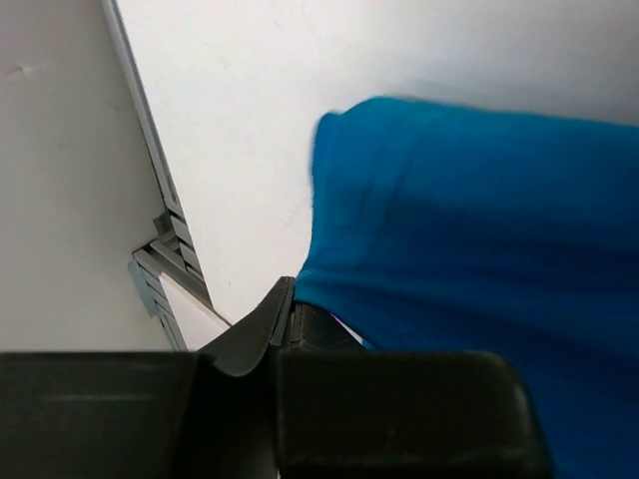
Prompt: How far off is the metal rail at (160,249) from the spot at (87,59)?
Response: 182 mm

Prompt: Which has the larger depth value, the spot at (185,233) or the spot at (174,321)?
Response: the spot at (174,321)

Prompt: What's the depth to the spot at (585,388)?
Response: 108 mm

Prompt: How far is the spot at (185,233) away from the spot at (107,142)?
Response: 104 mm

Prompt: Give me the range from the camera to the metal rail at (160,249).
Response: 400 mm

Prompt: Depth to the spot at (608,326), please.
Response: 97 mm

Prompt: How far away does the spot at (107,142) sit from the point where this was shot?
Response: 331 mm

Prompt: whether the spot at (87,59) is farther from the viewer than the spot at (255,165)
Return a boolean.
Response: true

